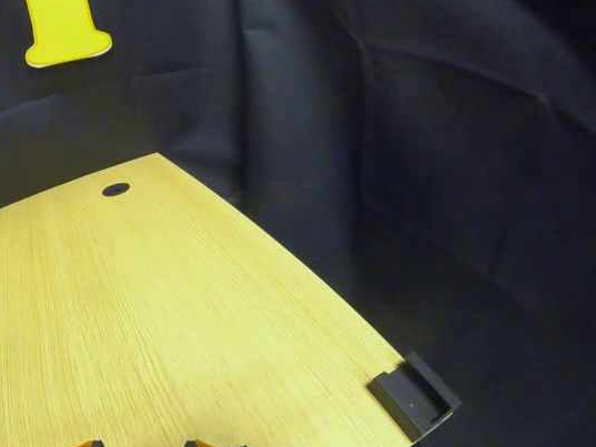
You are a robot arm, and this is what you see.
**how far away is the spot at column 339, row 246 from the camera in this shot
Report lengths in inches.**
Roughly 28.0 in.

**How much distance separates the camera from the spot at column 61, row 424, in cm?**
Roughly 19.4 cm.

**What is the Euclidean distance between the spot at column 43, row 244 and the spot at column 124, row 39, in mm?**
Roughly 449 mm.

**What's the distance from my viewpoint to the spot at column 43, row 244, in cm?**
Roughly 42.6 cm.

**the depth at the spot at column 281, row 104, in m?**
Roughly 0.636 m.

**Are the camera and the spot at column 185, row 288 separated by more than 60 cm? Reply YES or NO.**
NO.

